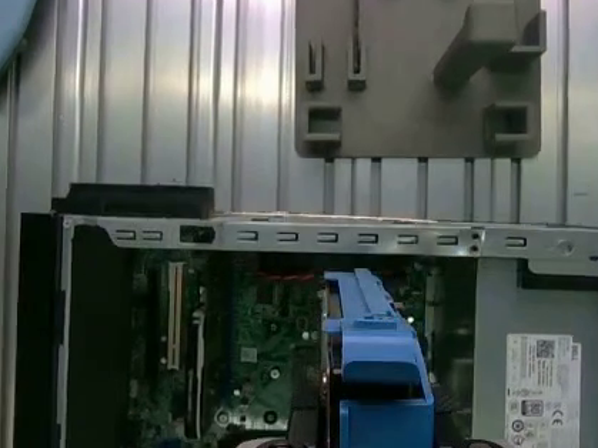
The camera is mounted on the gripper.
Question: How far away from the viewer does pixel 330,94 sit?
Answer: ~0.472 meters

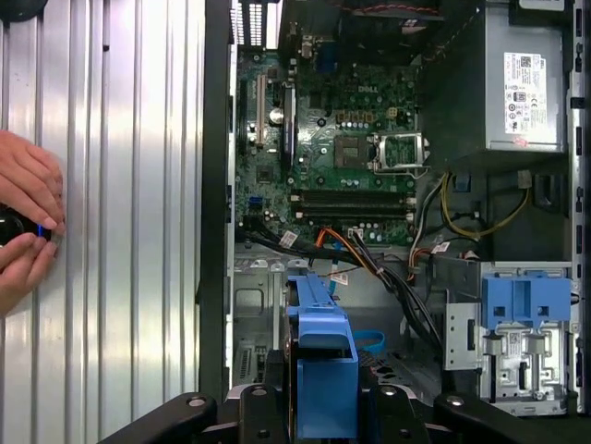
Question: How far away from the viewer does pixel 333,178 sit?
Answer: ~0.472 meters

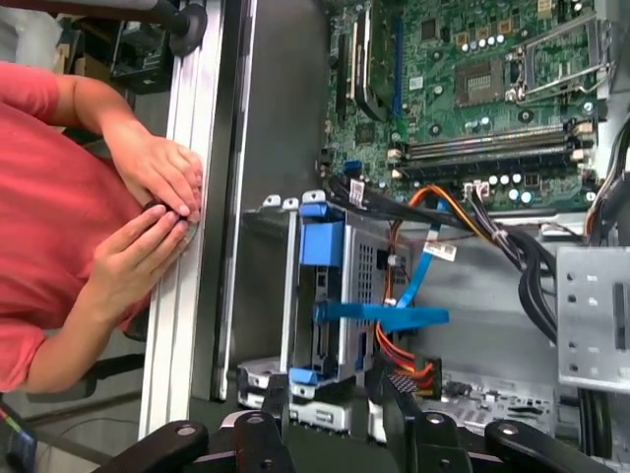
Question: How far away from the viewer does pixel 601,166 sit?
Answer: ~0.298 meters

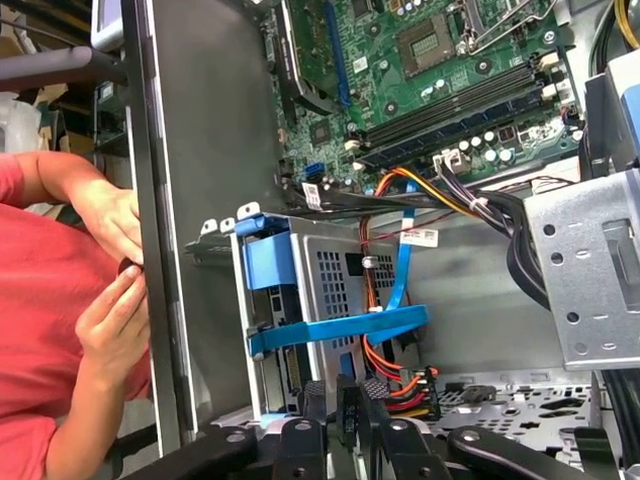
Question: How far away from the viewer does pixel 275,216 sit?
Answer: ~0.226 meters

